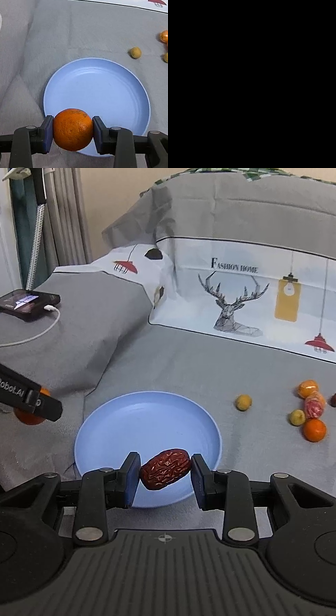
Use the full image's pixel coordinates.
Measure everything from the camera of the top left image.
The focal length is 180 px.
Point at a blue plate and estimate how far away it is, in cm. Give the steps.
Pixel: (96, 84)
Edge pixels: (48, 81), (149, 103)
Size in the image = √((149 − 48)² + (103 − 81)²) = 103 px
Physical size ≈ 19.6 cm
Distance = focal length × physical size ÷ size in the image = 180 × 19.6 ÷ 103 = 34.3 cm
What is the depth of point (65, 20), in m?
0.468
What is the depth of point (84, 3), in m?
0.522
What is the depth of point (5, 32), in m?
0.268
